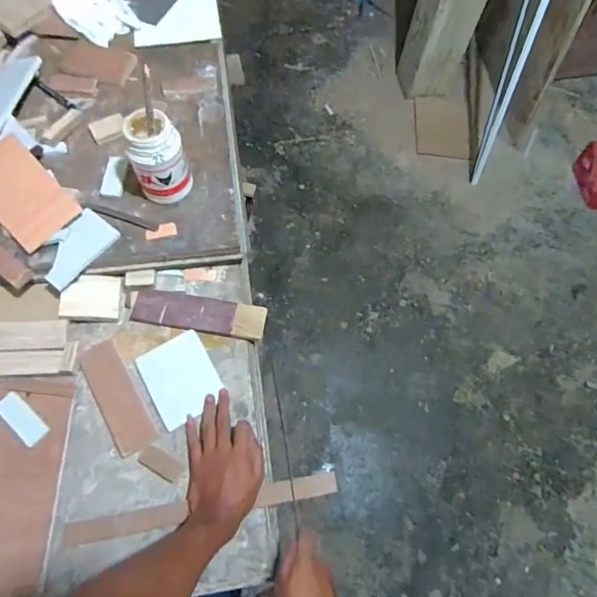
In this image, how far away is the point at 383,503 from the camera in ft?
4.347

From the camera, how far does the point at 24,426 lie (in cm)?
58.6

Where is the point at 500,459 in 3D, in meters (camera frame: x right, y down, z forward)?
(0.639, 0.508, 1.399)

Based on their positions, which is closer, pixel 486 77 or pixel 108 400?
pixel 108 400

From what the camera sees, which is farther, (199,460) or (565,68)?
(565,68)

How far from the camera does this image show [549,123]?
1.883m

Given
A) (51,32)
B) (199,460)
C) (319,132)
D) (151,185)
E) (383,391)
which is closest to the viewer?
(199,460)

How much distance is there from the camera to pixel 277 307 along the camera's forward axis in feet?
5.066

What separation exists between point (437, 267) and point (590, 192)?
70.8 cm

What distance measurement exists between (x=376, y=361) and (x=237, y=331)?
92.9 centimetres

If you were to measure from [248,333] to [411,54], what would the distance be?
1.645 m

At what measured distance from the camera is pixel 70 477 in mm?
583

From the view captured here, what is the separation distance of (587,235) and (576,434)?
0.789 m

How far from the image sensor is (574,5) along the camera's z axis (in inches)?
52.23

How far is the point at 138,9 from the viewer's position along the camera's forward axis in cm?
83.4

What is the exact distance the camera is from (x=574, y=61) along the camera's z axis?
2101 millimetres

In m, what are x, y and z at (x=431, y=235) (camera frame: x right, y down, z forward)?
(0.517, -0.245, 1.683)

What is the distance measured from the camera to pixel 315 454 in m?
1.364

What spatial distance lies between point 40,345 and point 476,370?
4.345ft

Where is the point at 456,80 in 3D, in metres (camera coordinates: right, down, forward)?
(0.743, -1.025, 2.001)

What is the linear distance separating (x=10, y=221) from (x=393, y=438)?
1176 millimetres

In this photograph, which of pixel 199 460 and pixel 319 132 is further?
pixel 319 132

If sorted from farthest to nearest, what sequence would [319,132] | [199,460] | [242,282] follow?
[319,132] > [242,282] > [199,460]
